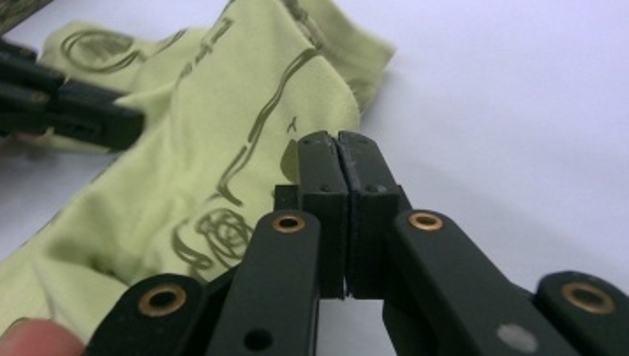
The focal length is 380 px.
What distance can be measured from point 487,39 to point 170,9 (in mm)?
225

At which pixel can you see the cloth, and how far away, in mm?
(199, 163), 171 mm

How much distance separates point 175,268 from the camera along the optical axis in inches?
5.52

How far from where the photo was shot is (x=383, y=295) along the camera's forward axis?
3.39 inches

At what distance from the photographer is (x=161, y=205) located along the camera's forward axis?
0.169 metres

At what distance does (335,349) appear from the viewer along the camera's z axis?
0.139 meters

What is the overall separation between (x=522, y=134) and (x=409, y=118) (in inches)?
2.00

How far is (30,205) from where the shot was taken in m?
0.203

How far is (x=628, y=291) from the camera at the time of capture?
0.445 ft

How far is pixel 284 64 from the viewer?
0.178 m

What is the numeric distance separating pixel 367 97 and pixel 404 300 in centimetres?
14.1

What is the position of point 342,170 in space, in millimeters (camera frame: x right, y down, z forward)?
(7, -2, 96)

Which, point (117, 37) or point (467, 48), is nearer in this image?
point (467, 48)

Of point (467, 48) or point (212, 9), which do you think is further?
point (212, 9)

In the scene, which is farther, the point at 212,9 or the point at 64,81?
the point at 212,9

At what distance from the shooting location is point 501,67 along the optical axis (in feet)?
0.658

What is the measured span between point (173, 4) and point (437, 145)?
0.233 metres

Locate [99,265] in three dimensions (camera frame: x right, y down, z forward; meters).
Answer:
(-0.089, 0.036, 0.157)
